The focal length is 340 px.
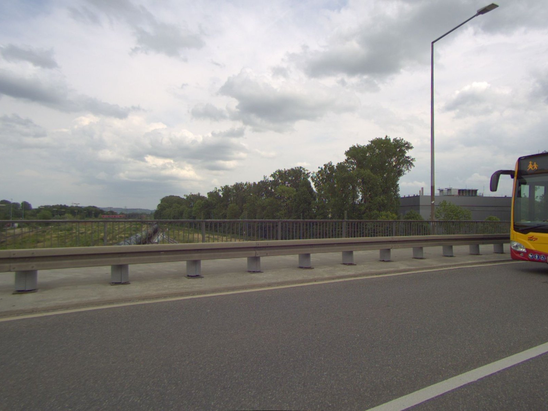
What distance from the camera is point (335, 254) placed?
9.48m

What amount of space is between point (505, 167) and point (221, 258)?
7829 millimetres

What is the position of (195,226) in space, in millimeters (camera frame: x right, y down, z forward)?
(-2180, 568, 9345)

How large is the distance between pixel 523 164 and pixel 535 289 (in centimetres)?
458

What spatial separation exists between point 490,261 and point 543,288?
3.09 m

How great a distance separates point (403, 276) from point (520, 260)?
208 inches

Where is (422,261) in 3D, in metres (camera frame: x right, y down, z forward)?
(3.82, 1.40, 8.77)

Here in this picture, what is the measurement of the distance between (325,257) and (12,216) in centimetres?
731

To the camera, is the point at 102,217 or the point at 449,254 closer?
the point at 102,217

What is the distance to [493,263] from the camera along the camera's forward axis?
358 inches

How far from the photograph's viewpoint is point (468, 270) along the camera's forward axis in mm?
8185

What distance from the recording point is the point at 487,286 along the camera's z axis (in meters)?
6.35

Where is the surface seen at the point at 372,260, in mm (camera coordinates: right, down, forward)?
(2485, 1330, 8529)

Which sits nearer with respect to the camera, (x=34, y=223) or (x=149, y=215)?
(x=34, y=223)

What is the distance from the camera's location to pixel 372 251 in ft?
33.6

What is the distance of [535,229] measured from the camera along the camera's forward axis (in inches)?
349

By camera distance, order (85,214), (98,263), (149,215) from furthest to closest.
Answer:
1. (149,215)
2. (85,214)
3. (98,263)

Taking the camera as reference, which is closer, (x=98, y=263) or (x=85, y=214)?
(x=98, y=263)

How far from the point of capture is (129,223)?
334 inches

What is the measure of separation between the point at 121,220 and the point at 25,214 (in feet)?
6.37

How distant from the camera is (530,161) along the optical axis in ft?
30.7

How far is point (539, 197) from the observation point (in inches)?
389

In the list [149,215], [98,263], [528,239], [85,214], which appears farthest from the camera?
[528,239]
